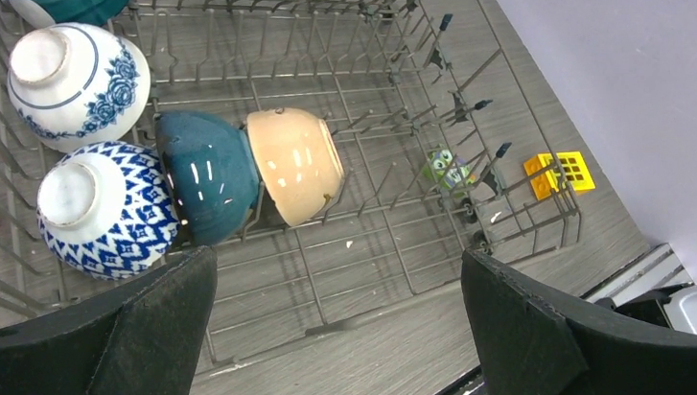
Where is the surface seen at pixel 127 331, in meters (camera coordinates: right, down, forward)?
(-0.047, 0.029, 0.087)

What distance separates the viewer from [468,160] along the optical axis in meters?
0.613

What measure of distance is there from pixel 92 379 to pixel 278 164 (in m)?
0.287

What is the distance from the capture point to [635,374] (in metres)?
0.060

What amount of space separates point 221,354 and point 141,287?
324 mm

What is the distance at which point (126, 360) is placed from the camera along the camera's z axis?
8.6 cm

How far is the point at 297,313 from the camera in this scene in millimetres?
432

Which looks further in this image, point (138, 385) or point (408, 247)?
point (408, 247)

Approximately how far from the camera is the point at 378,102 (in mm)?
593

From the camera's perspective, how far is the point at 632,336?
68 mm

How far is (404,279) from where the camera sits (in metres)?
0.496

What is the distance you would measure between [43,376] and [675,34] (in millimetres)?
819

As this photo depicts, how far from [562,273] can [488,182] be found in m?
0.201

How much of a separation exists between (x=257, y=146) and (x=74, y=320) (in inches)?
11.11

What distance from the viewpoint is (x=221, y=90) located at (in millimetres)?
503

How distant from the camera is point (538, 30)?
785mm

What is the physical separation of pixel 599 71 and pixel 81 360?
84.2 cm

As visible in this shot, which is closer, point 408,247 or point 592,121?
point 408,247

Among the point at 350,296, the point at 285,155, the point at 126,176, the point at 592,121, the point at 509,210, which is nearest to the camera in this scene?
the point at 126,176

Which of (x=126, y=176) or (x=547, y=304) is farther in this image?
(x=126, y=176)

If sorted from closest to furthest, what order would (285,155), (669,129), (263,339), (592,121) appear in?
1. (285,155)
2. (263,339)
3. (669,129)
4. (592,121)

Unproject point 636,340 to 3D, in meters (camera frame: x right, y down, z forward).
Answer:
(0.046, 0.023, 0.065)

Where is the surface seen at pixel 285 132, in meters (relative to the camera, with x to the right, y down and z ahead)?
(-0.055, -0.056, 0.364)
